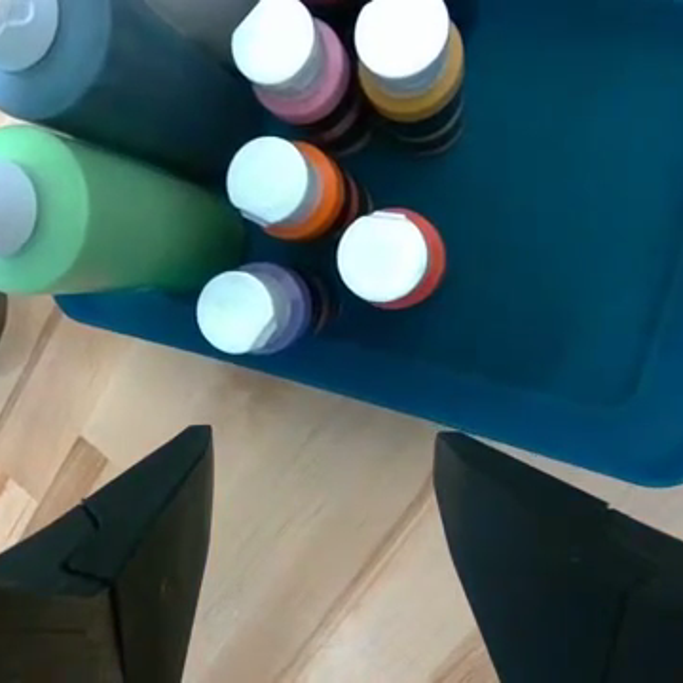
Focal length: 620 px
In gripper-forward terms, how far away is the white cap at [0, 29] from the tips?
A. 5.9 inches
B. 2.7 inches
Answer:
B
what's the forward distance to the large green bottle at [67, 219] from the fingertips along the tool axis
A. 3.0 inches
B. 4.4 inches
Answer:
A
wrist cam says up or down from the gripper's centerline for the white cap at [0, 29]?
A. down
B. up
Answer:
B
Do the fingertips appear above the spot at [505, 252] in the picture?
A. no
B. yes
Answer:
A
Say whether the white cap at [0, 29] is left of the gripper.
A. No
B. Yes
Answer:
B
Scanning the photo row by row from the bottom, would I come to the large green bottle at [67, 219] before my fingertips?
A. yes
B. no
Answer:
B
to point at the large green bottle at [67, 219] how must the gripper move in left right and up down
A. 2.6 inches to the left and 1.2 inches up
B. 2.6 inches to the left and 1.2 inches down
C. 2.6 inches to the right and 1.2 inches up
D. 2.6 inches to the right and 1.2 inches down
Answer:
A
